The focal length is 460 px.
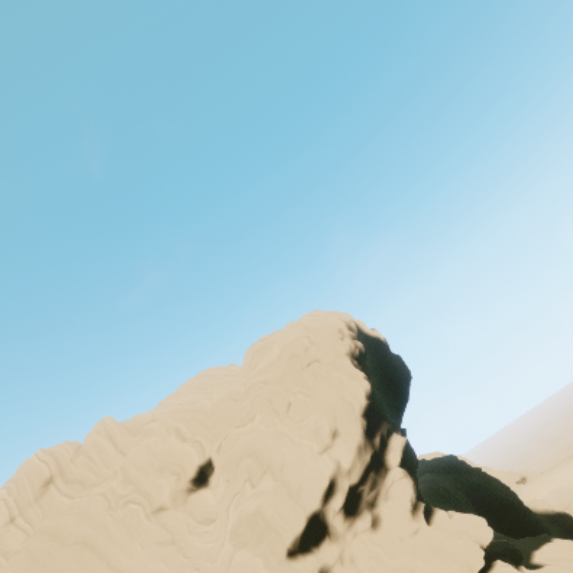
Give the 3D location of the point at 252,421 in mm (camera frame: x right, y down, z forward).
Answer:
(-2079, 9319, 31349)

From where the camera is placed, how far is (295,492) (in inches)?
1050

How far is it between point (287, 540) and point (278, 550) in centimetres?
66

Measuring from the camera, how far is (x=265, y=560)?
81.8ft

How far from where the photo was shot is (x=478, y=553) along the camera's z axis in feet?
78.4

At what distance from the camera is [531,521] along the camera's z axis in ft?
157

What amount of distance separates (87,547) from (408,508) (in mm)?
20547

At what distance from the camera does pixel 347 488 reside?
26.9 meters

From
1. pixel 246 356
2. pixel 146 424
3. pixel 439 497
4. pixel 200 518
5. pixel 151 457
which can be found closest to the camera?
pixel 200 518

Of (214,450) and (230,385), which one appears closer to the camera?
(214,450)

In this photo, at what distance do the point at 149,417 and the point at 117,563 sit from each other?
11.6 meters

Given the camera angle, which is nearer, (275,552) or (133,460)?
(275,552)

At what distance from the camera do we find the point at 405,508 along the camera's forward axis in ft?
87.5

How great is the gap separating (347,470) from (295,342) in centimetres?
1025

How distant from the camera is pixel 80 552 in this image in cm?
3077

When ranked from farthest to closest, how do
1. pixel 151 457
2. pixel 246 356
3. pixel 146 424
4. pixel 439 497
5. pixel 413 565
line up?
pixel 439 497
pixel 246 356
pixel 146 424
pixel 151 457
pixel 413 565

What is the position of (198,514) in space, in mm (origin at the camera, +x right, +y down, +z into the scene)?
(-5633, 15475, 31451)

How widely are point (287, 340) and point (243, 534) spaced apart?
13773 millimetres

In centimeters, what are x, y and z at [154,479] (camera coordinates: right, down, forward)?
(-887, 1358, 3298)

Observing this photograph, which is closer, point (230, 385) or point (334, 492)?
point (334, 492)

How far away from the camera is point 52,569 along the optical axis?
3051 centimetres

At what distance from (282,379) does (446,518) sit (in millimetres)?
13950

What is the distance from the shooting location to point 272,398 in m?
31.1
